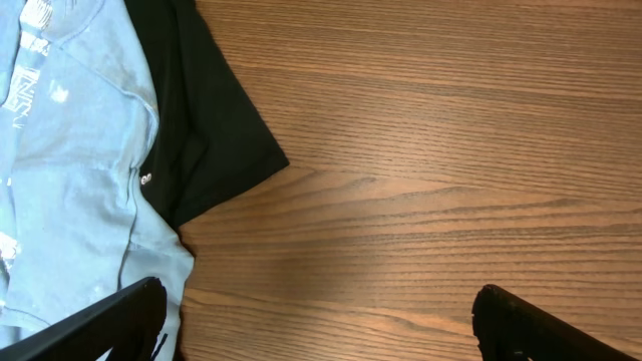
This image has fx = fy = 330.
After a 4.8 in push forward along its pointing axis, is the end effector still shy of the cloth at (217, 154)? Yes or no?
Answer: Yes
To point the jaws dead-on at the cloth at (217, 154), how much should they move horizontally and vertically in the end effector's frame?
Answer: To center the cloth at (217, 154) on the tool axis, the gripper moves 9.6 cm to the left and 3.8 cm down.
